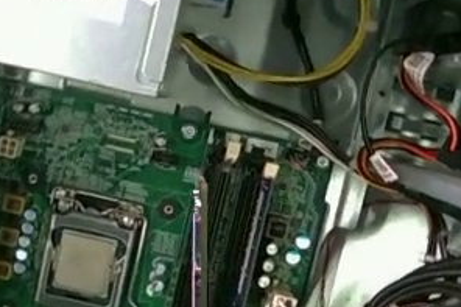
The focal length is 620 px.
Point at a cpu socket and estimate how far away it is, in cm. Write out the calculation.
Position in the image: (95, 231)
Edge pixels: (46, 247), (133, 265)
Apparent size = √((133 - 46)² + (265 - 247)²) = 89 px
Actual size ≈ 4.7 cm
Distance from the camera = focal length · actual size / apparent size = 620 · 4.7 / 89 = 32.7 cm
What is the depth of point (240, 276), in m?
0.320
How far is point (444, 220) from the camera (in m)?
0.304
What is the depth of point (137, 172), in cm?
33.2
